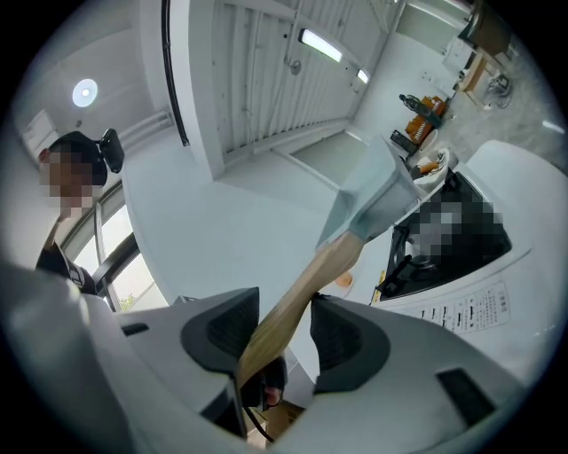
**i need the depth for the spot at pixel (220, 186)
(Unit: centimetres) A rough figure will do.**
153 centimetres

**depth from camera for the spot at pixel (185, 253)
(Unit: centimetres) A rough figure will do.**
106 centimetres

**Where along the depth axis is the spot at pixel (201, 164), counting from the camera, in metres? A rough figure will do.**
1.51 metres

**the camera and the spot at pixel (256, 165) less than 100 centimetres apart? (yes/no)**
no

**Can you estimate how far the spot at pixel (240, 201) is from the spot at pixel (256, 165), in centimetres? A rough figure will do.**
73 centimetres

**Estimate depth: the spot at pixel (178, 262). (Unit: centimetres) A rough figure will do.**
101 centimetres

